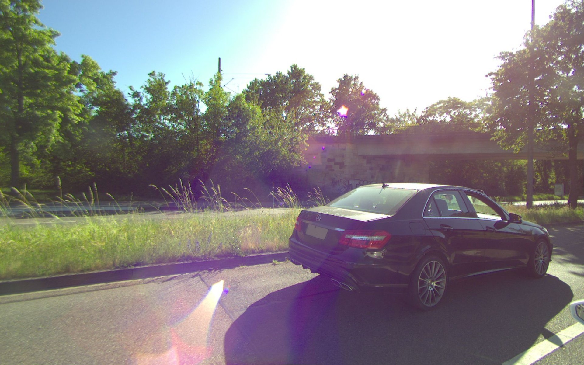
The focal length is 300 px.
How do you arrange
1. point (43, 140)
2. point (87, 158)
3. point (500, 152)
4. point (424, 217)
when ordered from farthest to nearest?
point (500, 152), point (87, 158), point (43, 140), point (424, 217)

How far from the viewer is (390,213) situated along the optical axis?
344 centimetres

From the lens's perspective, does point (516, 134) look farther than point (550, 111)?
Yes

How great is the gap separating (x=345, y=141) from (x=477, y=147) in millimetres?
11948

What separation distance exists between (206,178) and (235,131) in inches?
200

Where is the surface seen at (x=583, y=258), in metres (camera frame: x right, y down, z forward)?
(6.01, 1.47, 6.22)

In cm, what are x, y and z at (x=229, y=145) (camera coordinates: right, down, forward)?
(-543, -313, 2507)

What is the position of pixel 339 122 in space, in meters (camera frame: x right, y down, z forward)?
(8.13, -10.83, 54.13)

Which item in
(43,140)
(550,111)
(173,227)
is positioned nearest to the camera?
(173,227)

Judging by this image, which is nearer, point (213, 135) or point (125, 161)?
point (213, 135)

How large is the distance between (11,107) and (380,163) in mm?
30347

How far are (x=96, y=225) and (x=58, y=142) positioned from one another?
1617cm

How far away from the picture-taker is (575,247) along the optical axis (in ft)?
23.7

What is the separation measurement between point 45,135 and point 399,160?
102 ft

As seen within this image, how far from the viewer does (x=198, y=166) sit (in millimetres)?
26031

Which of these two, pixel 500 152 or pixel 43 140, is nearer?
pixel 43 140

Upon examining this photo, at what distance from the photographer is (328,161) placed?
30650mm

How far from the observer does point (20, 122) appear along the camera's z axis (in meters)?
18.5

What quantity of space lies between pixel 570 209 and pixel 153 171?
28048 millimetres

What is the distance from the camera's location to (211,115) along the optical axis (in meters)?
22.1

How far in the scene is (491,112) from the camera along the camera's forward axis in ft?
52.3

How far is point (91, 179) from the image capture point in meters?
26.4

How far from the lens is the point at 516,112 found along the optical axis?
1479cm
